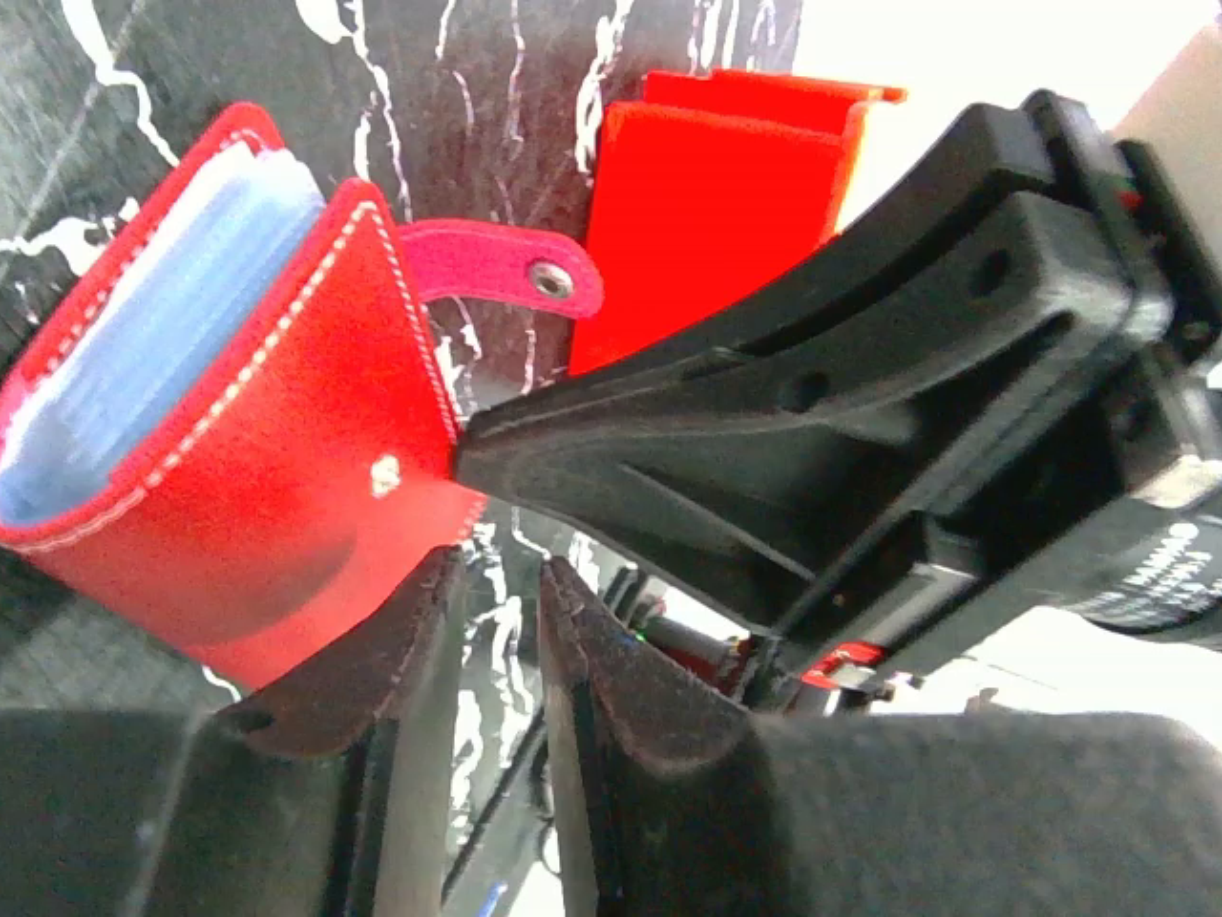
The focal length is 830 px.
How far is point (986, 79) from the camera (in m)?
0.436
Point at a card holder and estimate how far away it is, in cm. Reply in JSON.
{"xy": [207, 472], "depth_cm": 11.5}
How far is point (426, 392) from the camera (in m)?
0.160
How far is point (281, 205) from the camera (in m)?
0.130
